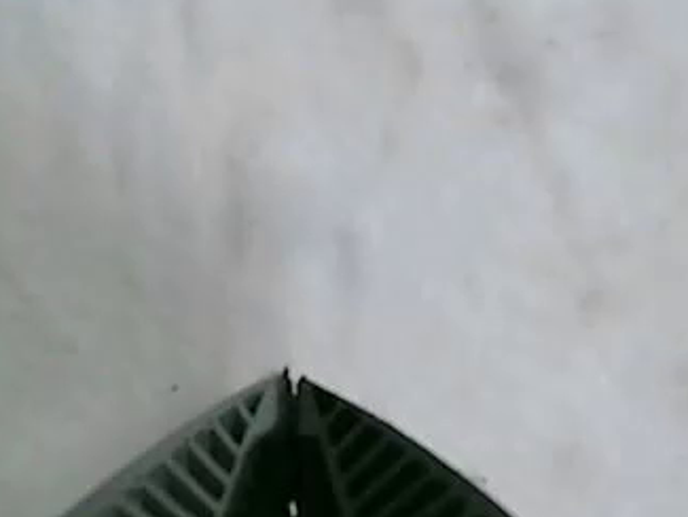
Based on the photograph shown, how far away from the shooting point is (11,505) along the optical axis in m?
0.153

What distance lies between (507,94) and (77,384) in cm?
7.8

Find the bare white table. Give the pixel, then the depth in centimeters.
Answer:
[98,41], 13.8 centimeters

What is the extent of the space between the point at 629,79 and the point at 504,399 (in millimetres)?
49

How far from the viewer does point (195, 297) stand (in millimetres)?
143

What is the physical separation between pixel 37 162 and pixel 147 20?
2.7 centimetres

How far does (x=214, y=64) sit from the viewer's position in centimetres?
13.6

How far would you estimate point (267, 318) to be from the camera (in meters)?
0.142

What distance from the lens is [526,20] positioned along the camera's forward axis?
0.424 ft

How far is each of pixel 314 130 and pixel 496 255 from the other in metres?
0.032

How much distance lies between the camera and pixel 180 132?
13.9 cm

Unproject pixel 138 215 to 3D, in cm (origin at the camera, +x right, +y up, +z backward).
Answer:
(-3.0, 0.6, -14.2)

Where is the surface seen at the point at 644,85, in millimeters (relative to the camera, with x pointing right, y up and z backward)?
(41, 23, -129)

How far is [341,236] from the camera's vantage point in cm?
13.8

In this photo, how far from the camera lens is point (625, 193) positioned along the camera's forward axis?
132mm
